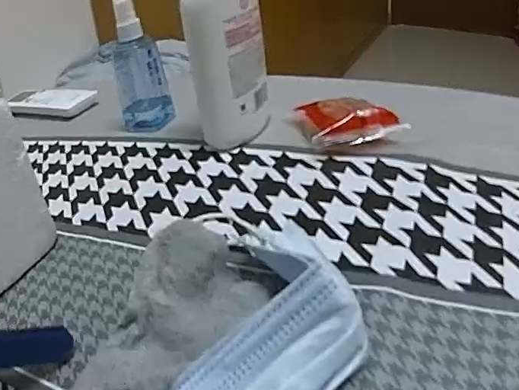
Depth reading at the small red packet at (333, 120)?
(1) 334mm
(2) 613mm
1
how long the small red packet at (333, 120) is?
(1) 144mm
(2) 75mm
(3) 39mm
2
